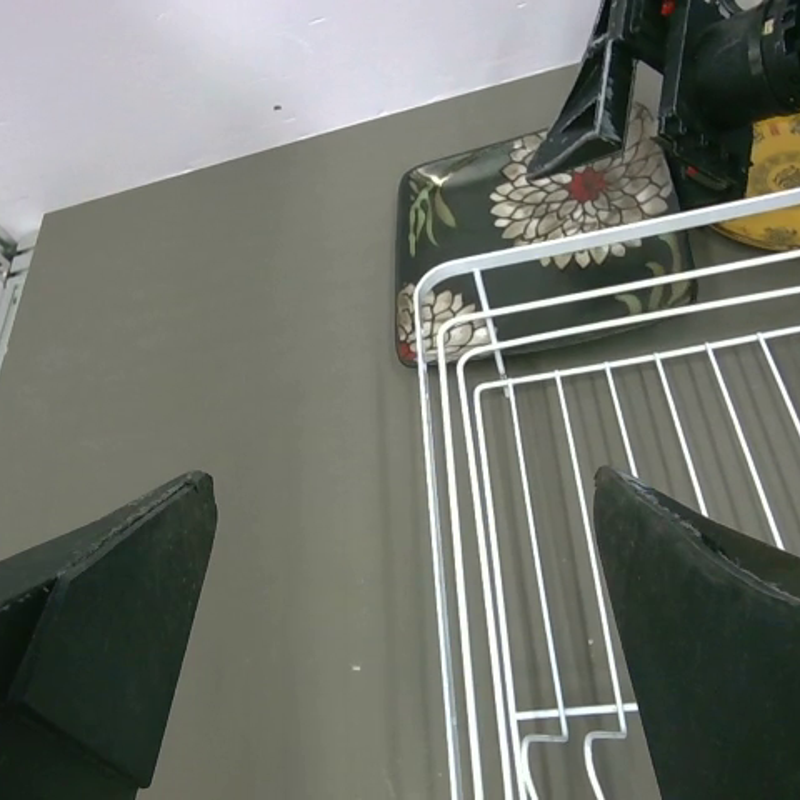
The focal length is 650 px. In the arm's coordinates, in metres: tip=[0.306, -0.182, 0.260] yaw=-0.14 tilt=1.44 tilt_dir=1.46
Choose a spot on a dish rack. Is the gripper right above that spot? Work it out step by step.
Dish rack: at (764, 407)
Where the gripper would land: (505, 669)
Error right in the picture ≈ 0.164 m
Error up in the picture ≈ 0.136 m
Picture right, in the arm's axes = (cos(yaw), sin(yaw)) = (cos(-0.14), sin(-0.14)) = (0.990, -0.140)
Picture up, in the arm's axes = (-sin(yaw), cos(yaw)) = (0.140, 0.990)
Move = error right × picture right + error up × picture up = 0.164 × (0.990, -0.140) + 0.136 × (0.140, 0.990) = (0.181, 0.112) m
Target = tip + move = (0.306, -0.182) + (0.181, 0.112) = (0.487, -0.070) m
Length of the move = √(0.181² + 0.112²) = 0.213 m
Lined up (within 0.02 m)? 0.213 ≥ 0.02, so no
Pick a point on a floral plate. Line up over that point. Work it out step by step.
Floral plate: at (467, 204)
Where the gripper would land: (505, 669)
Error right in the picture ≈ 0.001 m
Error up in the picture ≈ 0.339 m
Picture right, in the arm's axes = (cos(yaw), sin(yaw)) = (cos(-0.14), sin(-0.14)) = (0.990, -0.140)
Picture up, in the arm's axes = (-sin(yaw), cos(yaw)) = (0.140, 0.990)
Move = error right × picture right + error up × picture up = 0.001 × (0.990, -0.140) + 0.339 × (0.140, 0.990) = (0.048, 0.335) m
Target = tip + move = (0.306, -0.182) + (0.048, 0.335) = (0.354, 0.153) m
Length of the move = √(0.048² + 0.335²) = 0.338 m
Lined up before the move (within 0.02 m)? 0.338 ≥ 0.02, so no
